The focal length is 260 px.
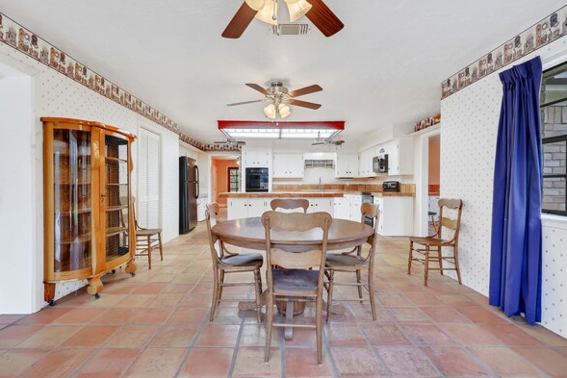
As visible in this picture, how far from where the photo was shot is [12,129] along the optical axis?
2183mm

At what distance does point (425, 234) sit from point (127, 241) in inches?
206

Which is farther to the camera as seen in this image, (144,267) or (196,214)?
(196,214)

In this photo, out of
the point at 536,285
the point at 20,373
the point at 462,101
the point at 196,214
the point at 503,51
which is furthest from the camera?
the point at 196,214

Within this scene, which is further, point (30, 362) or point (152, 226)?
point (152, 226)

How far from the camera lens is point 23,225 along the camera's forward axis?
7.19ft

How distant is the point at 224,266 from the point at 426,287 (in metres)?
2.24

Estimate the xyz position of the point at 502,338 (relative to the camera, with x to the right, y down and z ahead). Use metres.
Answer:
(1.61, 1.10, 1.94)

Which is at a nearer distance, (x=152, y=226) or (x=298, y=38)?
(x=298, y=38)

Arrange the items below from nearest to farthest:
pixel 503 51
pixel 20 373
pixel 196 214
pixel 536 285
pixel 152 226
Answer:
pixel 20 373 < pixel 536 285 < pixel 503 51 < pixel 152 226 < pixel 196 214

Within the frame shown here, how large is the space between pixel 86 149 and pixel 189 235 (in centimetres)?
356

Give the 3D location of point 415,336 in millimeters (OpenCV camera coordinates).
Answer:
(978, 1095, 1944)

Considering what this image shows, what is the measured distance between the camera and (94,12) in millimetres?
1973

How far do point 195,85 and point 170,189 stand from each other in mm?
2529

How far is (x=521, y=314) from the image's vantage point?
2275mm

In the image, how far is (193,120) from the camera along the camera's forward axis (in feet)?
16.8

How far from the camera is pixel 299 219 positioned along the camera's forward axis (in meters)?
1.60

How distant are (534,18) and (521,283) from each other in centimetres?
213

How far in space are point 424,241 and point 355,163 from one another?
187 inches

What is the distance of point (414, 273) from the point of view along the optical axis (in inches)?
130

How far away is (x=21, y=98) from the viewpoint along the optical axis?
2196mm

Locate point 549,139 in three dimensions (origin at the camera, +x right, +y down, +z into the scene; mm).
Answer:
(2227, -409, 2236)

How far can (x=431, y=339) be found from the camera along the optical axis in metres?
1.91
